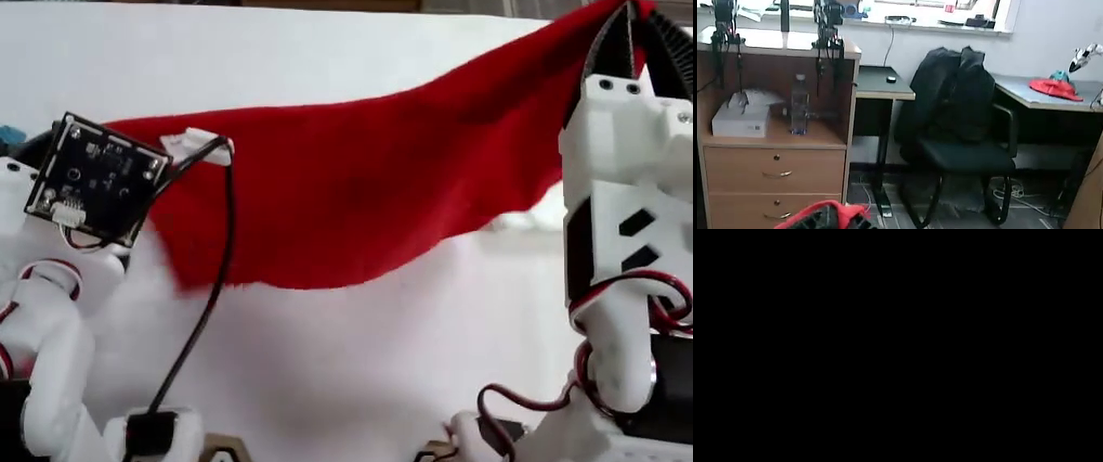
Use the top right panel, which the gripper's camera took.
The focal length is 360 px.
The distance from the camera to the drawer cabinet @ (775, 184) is 149 cm.
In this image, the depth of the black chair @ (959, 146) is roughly 203 cm.
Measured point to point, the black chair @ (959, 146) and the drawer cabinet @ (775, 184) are 107 cm apart.
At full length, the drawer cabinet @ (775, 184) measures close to 53 cm.
